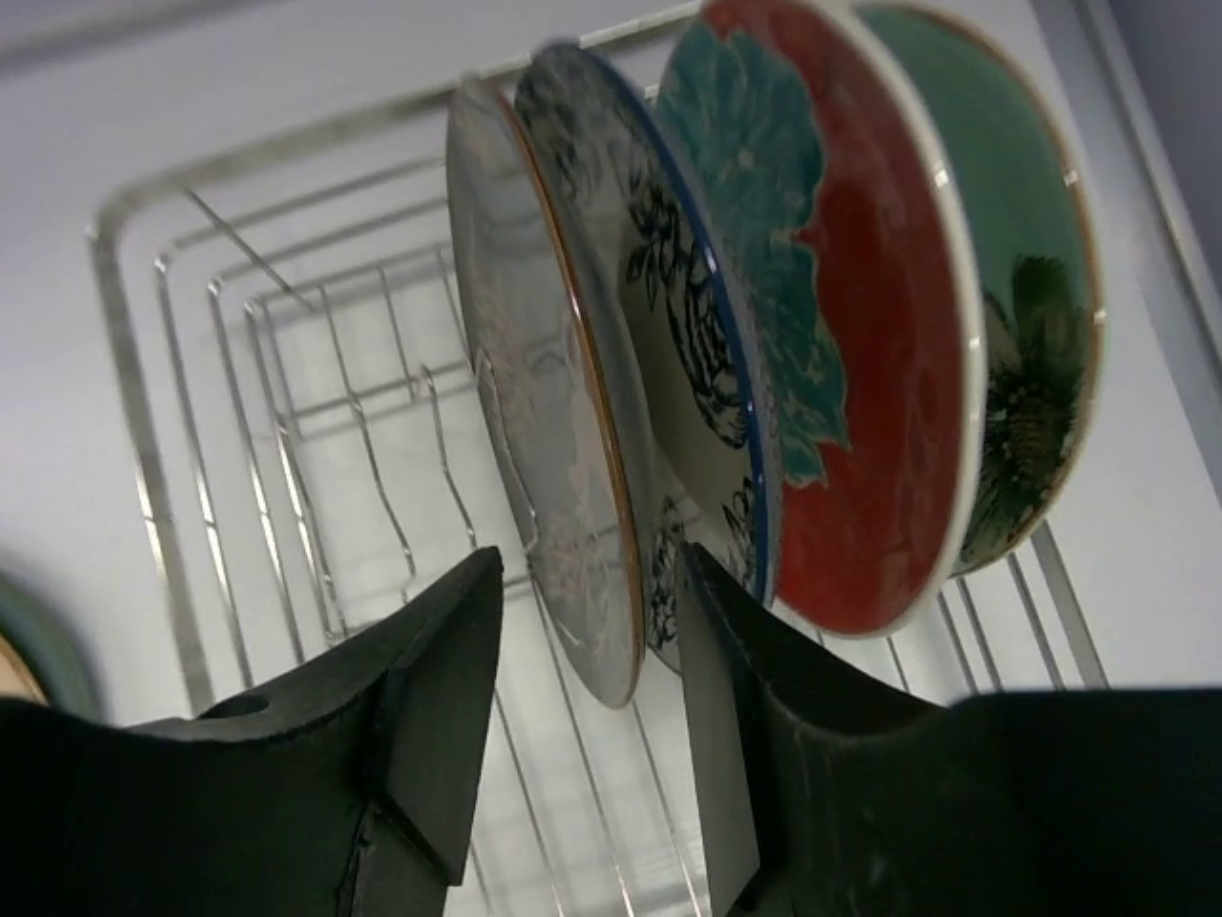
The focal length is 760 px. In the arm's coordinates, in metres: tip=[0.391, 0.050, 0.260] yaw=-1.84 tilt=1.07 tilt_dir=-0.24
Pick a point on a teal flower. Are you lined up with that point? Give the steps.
Teal flower: at (779, 297)
Where the gripper would land if lowered vertically: (634, 593)
Offset right in the image ~ 0.059 m
Offset up in the image ~ 0.101 m
Image right, in the arm's axes = (cos(yaw), sin(yaw)) = (cos(-1.84), sin(-1.84)) = (-0.266, -0.964)
Image up, in the arm's axes = (-sin(yaw), cos(yaw)) = (0.964, -0.266)
Move = offset right * image right + offset up * image up = 0.059 * (-0.266, -0.964) + 0.101 * (0.964, -0.266) = (0.082, -0.084) m
New position = tip + move = (0.391, 0.050) + (0.082, -0.084) = (0.473, -0.034) m
Length of the move = sqrt(0.082**2 + (-0.084)**2) = 0.117 m
Lined up (within 0.02 m)? 0.117 >= 0.02, so no
